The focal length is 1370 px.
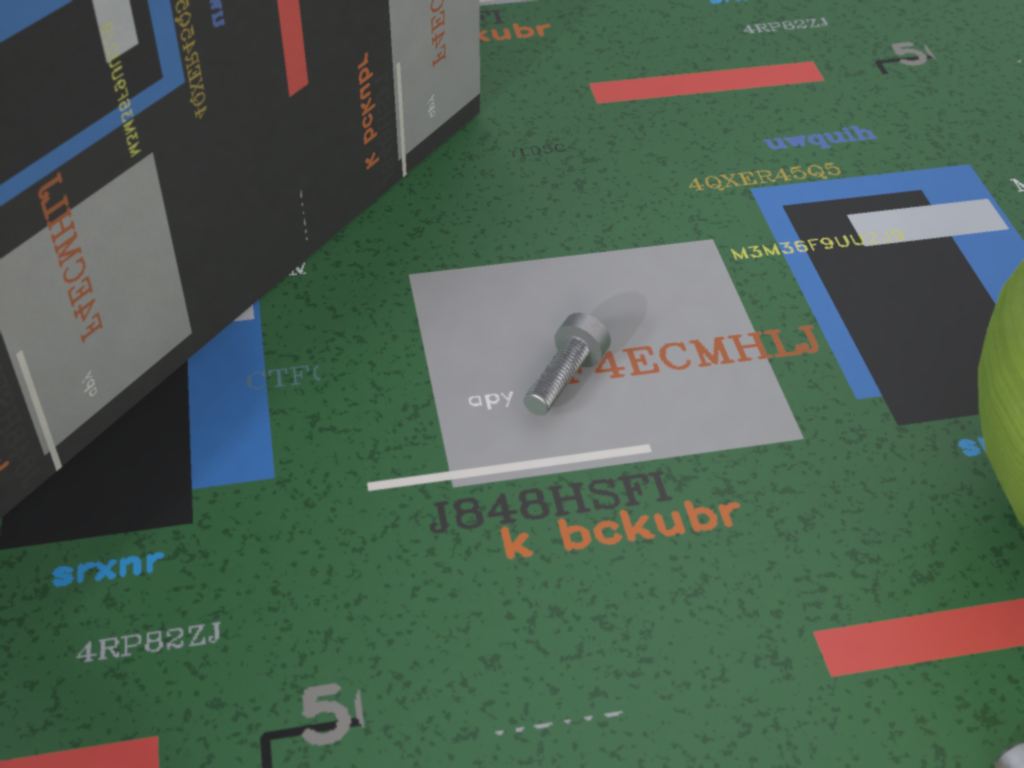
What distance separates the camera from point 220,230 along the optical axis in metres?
0.243

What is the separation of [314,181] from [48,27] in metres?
0.077

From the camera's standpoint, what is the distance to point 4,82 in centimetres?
18.8

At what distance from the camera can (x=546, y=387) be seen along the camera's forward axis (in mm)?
238

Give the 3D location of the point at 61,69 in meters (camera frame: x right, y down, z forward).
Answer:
(-0.064, -0.045, 0.196)

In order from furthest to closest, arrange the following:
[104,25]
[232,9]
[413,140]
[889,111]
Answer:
[889,111] → [413,140] → [232,9] → [104,25]

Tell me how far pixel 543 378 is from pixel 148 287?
0.069 m

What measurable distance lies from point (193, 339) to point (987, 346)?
0.448ft

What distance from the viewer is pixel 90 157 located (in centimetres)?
20.8

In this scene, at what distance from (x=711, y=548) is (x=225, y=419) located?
0.287ft

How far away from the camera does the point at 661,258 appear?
273mm

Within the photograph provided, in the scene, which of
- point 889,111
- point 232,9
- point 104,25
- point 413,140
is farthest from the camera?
point 889,111

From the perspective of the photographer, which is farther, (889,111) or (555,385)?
(889,111)

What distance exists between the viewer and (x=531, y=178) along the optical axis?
291mm

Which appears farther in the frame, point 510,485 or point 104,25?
point 510,485

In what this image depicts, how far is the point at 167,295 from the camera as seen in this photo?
237 millimetres

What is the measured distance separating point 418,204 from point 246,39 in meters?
0.065

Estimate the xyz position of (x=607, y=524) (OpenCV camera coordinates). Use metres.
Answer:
(0.016, 0.023, 0.225)

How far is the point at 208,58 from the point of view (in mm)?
222

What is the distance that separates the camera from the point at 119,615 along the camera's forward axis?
0.212 metres

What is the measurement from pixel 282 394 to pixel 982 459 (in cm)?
12.3

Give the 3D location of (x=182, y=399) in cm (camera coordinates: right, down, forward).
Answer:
(-5.9, 0.3, 24.4)
